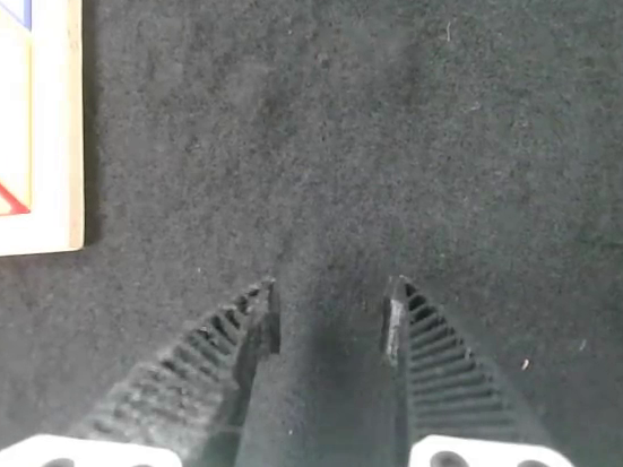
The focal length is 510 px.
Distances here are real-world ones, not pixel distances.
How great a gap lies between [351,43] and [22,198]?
0.110 meters

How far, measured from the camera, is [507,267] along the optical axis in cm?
15.2

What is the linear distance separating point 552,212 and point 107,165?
13.5 cm

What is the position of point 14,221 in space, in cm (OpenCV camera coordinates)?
(-9.0, -0.4, 15.6)

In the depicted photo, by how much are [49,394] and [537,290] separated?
0.152 m

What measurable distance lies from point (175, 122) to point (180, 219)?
0.101 feet

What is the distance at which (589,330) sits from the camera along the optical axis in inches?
5.89

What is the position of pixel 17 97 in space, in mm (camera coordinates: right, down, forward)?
(-91, -42, 158)

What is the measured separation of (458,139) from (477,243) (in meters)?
0.032

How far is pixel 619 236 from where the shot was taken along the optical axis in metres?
0.149

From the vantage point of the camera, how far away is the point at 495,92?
0.152 meters

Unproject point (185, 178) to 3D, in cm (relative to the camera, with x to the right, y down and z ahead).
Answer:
(-3.9, -1.7, 16.0)

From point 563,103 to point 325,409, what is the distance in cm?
11.5

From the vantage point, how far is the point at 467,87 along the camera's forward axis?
0.152m

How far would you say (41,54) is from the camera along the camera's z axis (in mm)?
158

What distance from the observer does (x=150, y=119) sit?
0.160 meters

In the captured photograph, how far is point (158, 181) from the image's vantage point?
6.29 inches

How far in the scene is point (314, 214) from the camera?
0.514 ft
